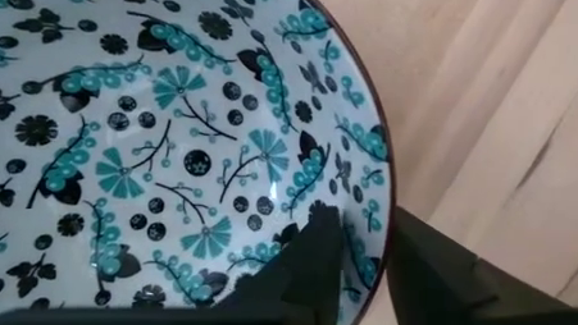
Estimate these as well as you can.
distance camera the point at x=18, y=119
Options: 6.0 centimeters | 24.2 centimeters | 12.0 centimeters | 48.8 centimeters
12.0 centimeters
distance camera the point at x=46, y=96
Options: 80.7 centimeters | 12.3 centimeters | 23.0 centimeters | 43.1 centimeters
12.3 centimeters
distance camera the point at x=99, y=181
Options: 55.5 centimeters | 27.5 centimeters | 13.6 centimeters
13.6 centimeters
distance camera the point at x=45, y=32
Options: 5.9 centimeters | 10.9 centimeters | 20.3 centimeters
10.9 centimeters
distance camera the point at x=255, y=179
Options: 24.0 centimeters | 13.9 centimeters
13.9 centimeters
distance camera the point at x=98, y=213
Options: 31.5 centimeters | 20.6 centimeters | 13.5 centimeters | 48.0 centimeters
13.5 centimeters
